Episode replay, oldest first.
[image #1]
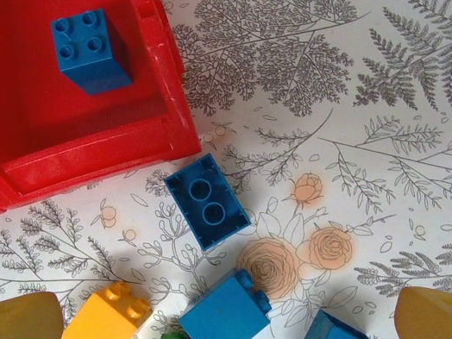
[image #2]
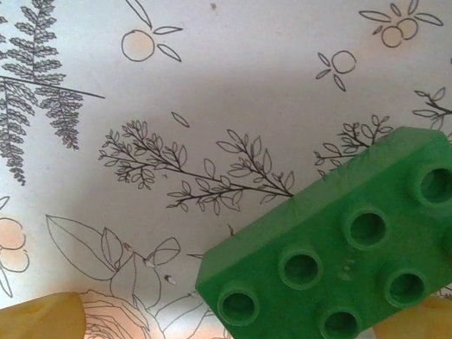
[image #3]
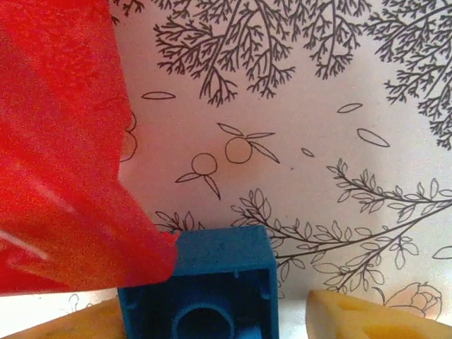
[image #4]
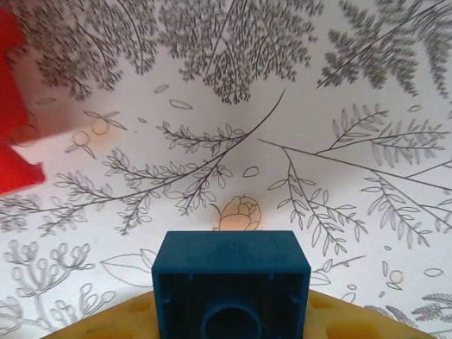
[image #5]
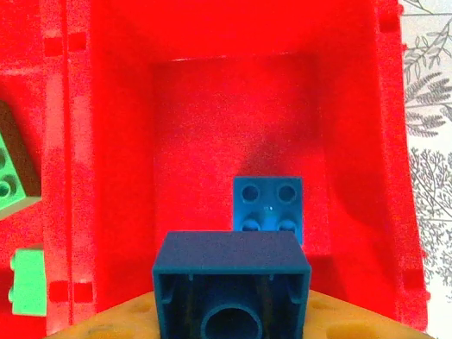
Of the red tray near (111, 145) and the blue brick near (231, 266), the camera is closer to the blue brick.
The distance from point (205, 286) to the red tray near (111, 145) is 8.0 centimeters.
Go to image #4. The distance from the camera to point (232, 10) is 13.2 centimeters.
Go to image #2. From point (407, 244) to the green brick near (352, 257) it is 1.2 centimeters.
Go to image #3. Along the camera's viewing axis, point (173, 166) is 8.4 centimeters out.
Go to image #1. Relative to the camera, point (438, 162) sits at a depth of 21.2 centimeters.
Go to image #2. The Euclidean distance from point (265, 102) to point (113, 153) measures 4.3 centimeters.
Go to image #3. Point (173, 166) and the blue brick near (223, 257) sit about 2.7 centimeters from each other.
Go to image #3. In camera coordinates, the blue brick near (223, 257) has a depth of 6.9 centimeters.
